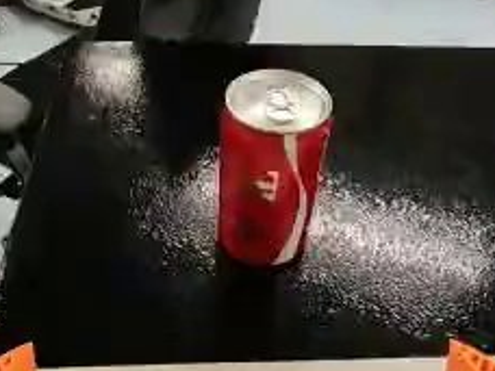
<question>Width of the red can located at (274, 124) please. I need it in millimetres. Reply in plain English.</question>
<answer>The breadth of the red can located at (274, 124) is about 55 mm.</answer>
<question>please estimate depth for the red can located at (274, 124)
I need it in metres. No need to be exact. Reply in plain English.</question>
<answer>The distance between the lens and the red can located at (274, 124) is 0.27 m.</answer>
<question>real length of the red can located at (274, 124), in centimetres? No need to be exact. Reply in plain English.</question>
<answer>In the real world, the longest dimension of the red can located at (274, 124) is about 12 cm.</answer>
